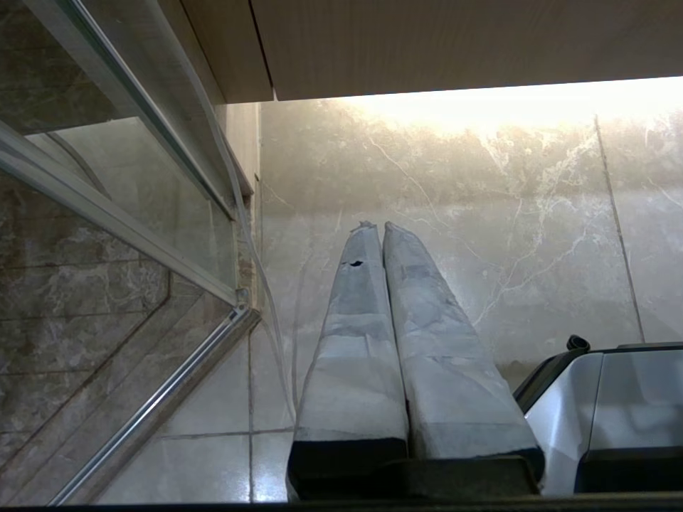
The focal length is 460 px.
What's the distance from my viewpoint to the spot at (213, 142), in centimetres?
It's about 51.8 cm away.
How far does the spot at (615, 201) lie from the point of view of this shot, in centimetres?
It's roughly 71.4 cm from the lens.
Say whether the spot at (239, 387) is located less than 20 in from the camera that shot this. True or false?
False.
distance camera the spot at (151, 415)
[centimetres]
60.4 cm, roughly.
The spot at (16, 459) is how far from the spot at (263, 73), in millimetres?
Looks like 591 mm.
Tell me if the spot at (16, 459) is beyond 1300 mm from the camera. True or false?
False.
